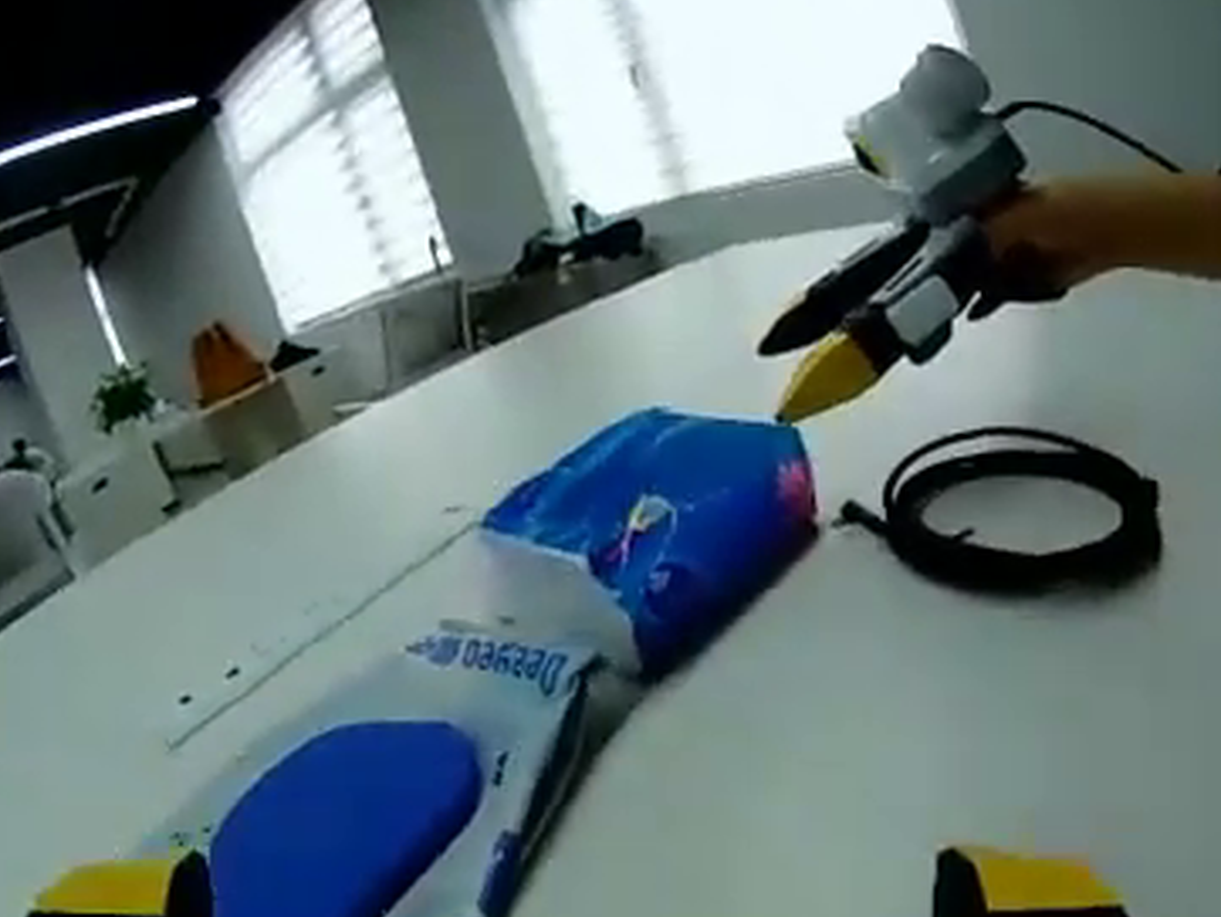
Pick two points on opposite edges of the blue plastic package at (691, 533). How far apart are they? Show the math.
True size ≈ 9.5 cm
Opposite edges: (596, 438), (752, 593)
Apparent size = sqrt((752 - 596)^2 + (593 - 438)^2) = 220 px
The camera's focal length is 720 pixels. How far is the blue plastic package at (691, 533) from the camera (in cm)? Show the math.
Depth = focal length * true size / apparent size = 720 * 9.5 / 220 = 31.1 cm
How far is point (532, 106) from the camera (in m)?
2.647
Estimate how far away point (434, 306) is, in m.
2.545
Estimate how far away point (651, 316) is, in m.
1.049
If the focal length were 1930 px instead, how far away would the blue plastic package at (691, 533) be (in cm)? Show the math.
Depth = focal length * true size / apparent size = 1930 * 9.5 / 220 = 83.3 cm
